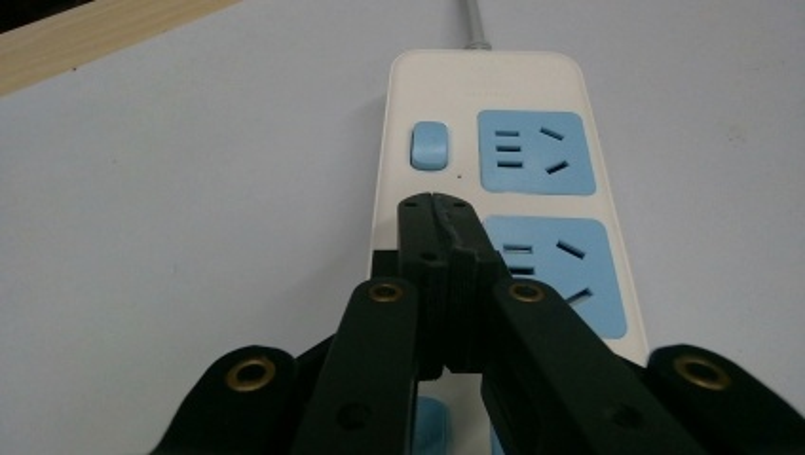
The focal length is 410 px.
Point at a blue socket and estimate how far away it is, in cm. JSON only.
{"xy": [536, 150], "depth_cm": 13.0}
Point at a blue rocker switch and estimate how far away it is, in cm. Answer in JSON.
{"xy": [428, 145], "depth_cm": 13.0}
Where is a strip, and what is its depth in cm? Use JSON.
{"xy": [494, 86], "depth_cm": 14.6}
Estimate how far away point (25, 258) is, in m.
0.15
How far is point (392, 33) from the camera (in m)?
0.21
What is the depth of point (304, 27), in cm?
21.4
